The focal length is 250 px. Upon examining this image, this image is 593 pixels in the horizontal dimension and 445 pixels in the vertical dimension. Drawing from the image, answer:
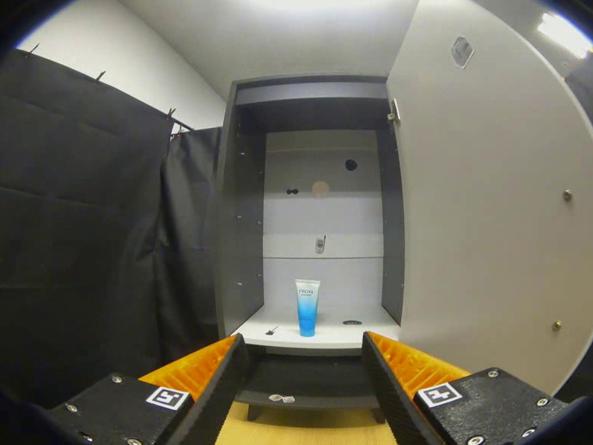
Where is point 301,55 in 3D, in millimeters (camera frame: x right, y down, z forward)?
(19, -1704, 1735)

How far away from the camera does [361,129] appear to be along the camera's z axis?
2.330 ft

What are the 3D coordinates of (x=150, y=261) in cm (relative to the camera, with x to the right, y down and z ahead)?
(-67.2, 19.8, 99.2)

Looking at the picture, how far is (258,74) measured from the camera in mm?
2018

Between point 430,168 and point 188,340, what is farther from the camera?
point 188,340

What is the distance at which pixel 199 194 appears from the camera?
115.1cm

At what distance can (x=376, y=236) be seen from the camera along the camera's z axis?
676 millimetres

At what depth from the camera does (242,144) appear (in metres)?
0.546

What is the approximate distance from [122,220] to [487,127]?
3.958ft

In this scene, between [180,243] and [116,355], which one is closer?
[116,355]

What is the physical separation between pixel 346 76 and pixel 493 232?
1.607 feet

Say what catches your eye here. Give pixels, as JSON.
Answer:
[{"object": "white ceiling", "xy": [271, 31]}, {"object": "plain white wall", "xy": [119, 62]}, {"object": "black cloth", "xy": [66, 237]}]

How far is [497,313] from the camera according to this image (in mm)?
155

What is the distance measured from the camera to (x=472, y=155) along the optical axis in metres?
0.208

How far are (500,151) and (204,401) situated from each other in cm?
28.3

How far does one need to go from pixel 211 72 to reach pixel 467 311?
2672mm

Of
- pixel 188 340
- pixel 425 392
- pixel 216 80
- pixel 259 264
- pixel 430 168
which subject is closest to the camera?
pixel 425 392

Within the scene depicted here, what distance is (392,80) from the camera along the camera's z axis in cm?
41.9
